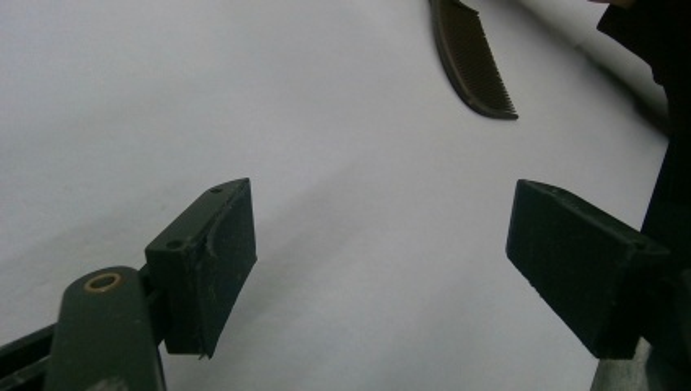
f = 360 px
Of point x=380, y=373 and point x=455, y=43, nearest the camera position is point x=380, y=373.
From the viewpoint of this photo, point x=390, y=137 is 7.8 inches away.
Seen from the camera, point x=510, y=54 lies further off than point x=460, y=166 by about 3.2 inches.
Out of point x=250, y=52 and point x=466, y=132, closest to the camera is point x=250, y=52.
